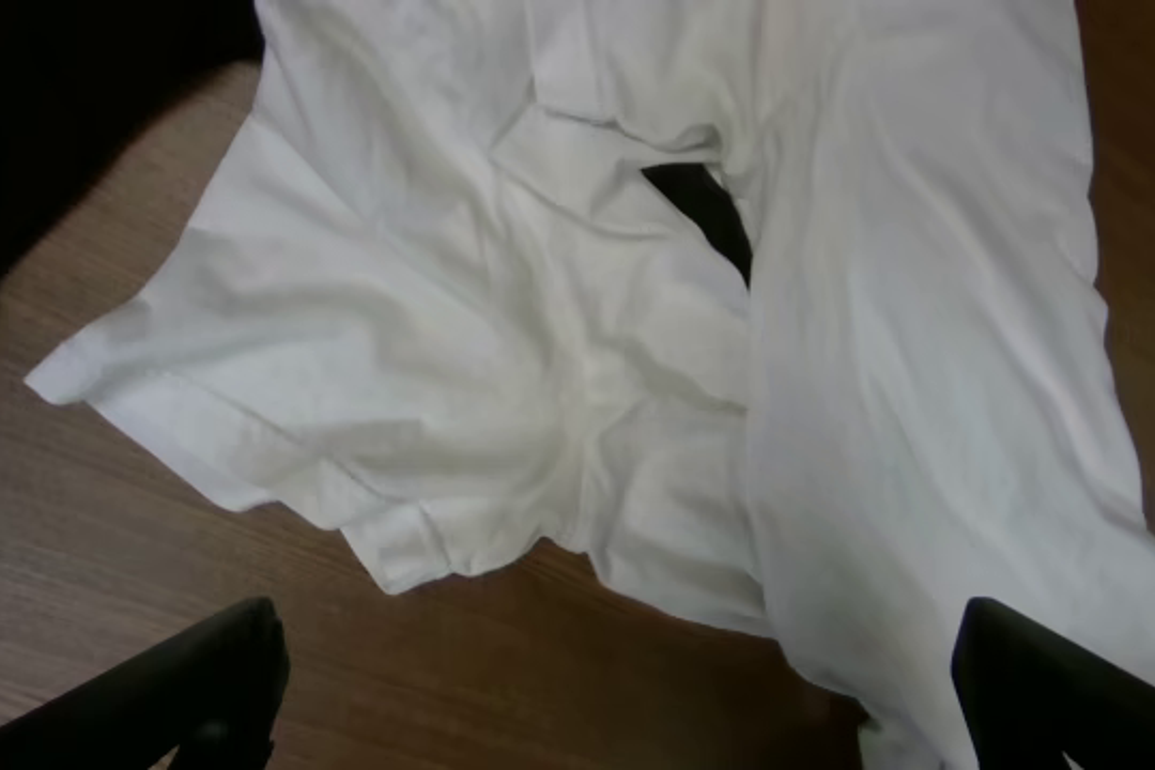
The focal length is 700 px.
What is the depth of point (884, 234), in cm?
29.2
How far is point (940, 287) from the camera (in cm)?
29.8
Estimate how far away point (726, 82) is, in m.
0.271
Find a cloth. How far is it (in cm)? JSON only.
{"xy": [441, 349], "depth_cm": 26.5}
